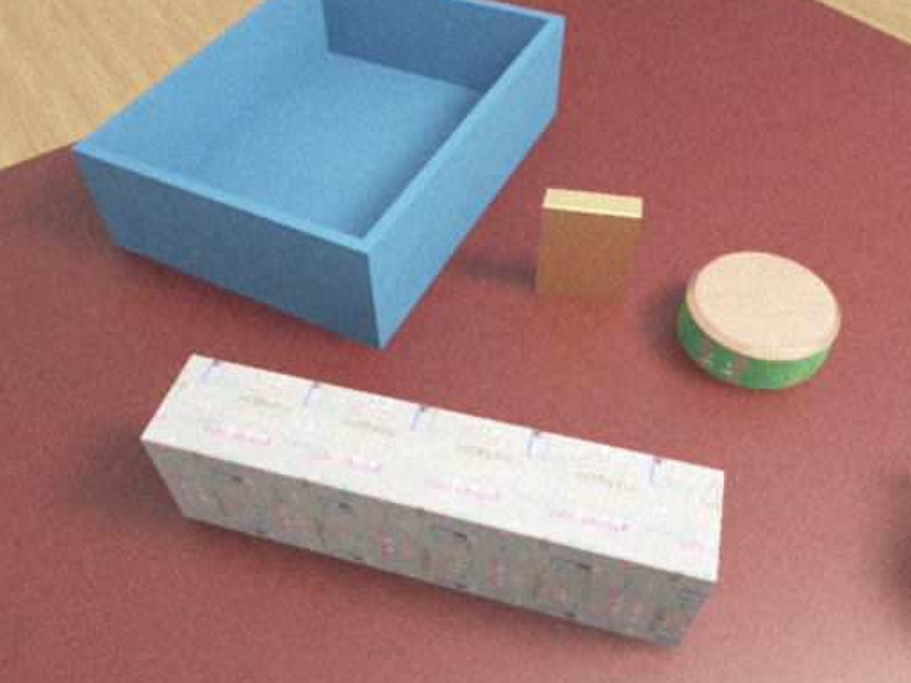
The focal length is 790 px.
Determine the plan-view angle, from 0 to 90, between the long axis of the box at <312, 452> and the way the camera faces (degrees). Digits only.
74

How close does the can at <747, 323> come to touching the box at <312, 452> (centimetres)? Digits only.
11.0

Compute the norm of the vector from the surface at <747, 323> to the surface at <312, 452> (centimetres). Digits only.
25.5

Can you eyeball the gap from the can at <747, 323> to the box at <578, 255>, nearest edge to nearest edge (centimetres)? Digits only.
3.5

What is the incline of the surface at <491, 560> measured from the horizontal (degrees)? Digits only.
90

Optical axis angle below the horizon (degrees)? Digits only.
50

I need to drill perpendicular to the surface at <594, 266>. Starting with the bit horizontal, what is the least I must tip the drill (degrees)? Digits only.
0

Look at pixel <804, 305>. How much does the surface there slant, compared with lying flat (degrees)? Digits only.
0

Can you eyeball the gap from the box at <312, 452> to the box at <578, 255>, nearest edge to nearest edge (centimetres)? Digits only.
15.6

